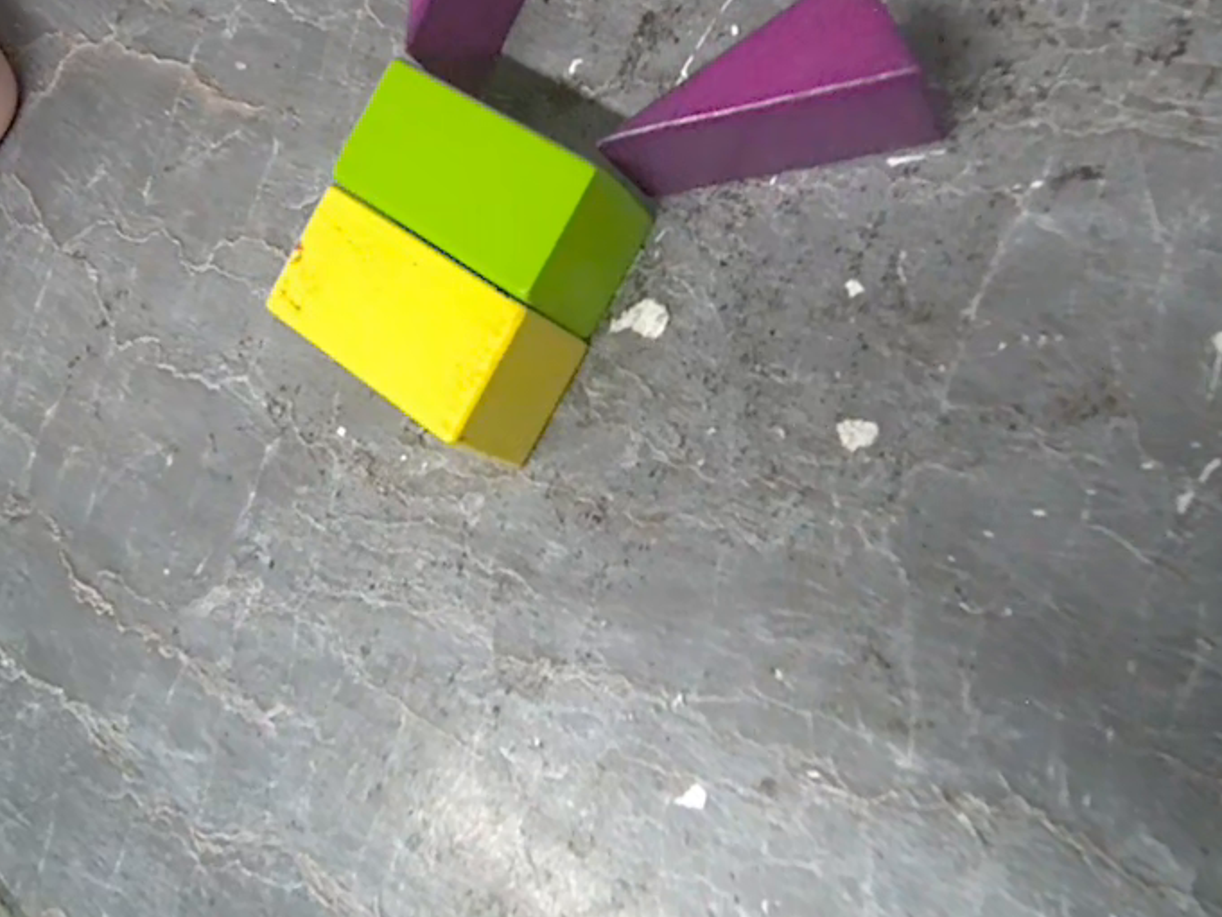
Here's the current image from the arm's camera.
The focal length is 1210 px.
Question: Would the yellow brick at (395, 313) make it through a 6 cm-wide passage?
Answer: Yes

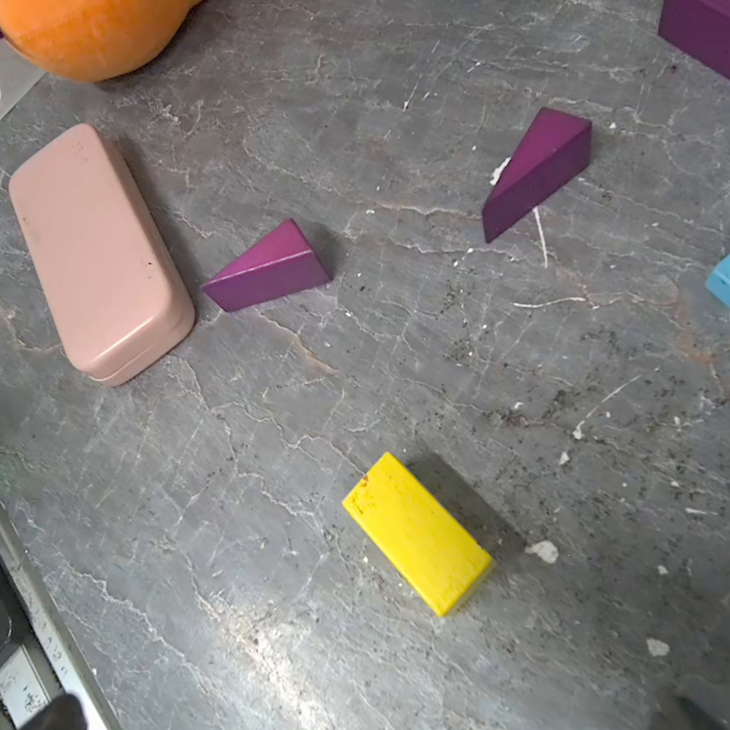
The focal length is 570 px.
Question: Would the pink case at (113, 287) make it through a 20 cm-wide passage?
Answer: Yes

